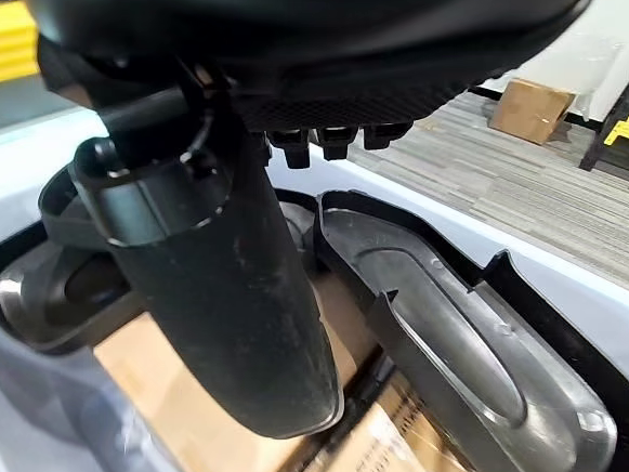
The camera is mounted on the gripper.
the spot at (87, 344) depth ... 29.2 centimeters
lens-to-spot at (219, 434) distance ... 25.0 centimeters
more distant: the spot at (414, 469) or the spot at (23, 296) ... the spot at (23, 296)
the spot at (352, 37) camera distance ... 4.8 centimeters
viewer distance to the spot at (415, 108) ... 6.8 centimeters
